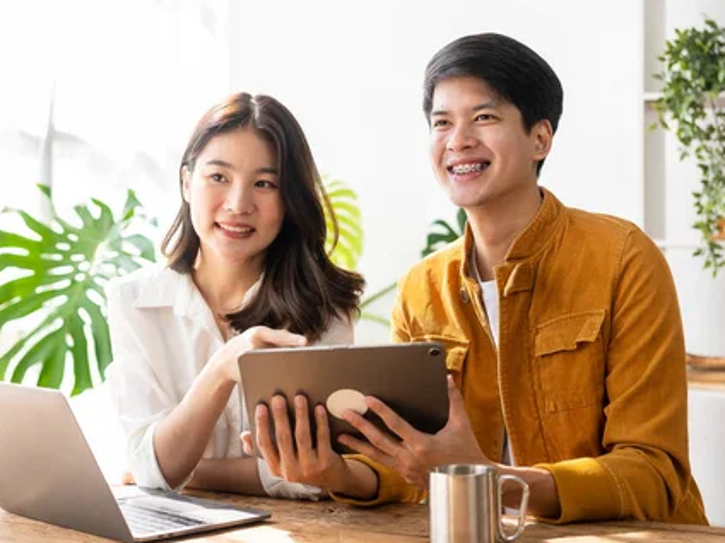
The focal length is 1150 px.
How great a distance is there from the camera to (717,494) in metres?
3.69

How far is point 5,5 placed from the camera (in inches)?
130

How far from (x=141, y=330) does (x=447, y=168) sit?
2.12 feet

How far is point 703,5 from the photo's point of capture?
12.2ft

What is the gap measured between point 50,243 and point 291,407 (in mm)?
1777

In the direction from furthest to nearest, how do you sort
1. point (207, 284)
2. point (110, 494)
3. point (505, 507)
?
point (207, 284), point (505, 507), point (110, 494)

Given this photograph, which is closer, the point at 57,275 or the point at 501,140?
the point at 501,140

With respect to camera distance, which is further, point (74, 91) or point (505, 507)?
point (74, 91)

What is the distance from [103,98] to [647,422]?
97.9 inches

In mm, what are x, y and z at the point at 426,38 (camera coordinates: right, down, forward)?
(231, -844, 4177)

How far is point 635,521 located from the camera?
174cm

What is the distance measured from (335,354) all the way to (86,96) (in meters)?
2.49

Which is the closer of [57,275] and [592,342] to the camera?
[592,342]

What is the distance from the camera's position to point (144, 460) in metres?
1.97

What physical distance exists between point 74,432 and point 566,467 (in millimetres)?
723

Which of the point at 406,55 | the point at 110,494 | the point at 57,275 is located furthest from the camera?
the point at 406,55

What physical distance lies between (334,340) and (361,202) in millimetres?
2100

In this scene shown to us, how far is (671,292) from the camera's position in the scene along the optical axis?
204 centimetres

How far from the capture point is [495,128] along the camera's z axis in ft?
6.92

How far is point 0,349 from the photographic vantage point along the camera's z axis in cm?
334

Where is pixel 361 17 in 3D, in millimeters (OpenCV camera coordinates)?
(-3, -946, 4292)

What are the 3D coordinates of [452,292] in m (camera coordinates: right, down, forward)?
(0.17, 0.04, 2.19)

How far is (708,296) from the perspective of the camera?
3.69m
